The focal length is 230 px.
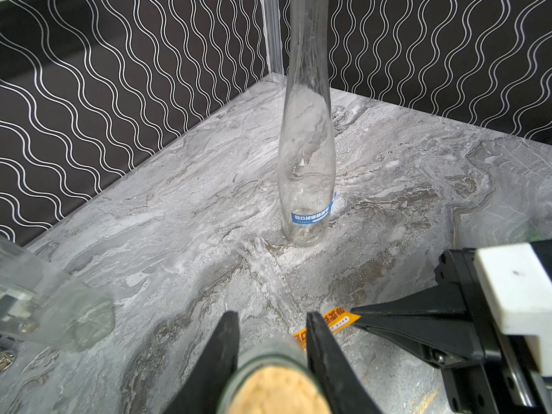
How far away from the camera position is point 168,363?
0.987 feet

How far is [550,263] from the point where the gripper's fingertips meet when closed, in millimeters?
123

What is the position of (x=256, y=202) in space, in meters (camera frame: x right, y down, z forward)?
(-0.038, -0.009, 0.438)

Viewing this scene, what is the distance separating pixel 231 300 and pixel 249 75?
2.147 feet

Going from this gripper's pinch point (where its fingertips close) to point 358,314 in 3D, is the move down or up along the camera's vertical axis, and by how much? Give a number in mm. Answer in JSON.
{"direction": "down", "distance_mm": 35}

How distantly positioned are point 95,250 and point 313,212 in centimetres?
38.5

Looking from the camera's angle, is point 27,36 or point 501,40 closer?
point 27,36

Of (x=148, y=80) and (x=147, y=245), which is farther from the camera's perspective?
(x=148, y=80)

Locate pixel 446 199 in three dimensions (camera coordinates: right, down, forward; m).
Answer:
(0.295, -0.013, 0.402)

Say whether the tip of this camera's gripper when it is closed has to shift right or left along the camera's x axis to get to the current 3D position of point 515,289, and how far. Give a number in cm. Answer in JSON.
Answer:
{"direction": "right", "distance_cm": 10.6}

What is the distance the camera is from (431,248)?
1.161 feet

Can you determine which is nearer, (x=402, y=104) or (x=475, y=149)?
(x=475, y=149)

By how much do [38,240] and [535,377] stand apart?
0.659m

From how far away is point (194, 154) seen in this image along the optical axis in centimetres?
53.7

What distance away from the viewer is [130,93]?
49.3 centimetres

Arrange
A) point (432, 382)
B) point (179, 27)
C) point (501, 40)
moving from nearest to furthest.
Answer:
point (432, 382)
point (501, 40)
point (179, 27)

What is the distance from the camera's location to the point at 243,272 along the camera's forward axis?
361mm

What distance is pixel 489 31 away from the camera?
432mm

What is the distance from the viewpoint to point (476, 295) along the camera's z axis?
0.539ft

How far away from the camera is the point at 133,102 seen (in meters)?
0.503

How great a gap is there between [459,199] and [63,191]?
748mm

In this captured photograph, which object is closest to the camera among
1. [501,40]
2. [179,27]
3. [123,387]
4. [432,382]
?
[432,382]

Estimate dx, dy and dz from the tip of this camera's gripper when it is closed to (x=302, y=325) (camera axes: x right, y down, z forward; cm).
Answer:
(3.5, 9.9, 21.4)

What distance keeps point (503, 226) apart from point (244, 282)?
1.342 ft

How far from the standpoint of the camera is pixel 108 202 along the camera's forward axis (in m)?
0.472

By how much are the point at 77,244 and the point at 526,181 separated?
0.804 m

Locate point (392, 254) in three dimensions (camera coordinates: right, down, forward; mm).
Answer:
(176, 66, 355)
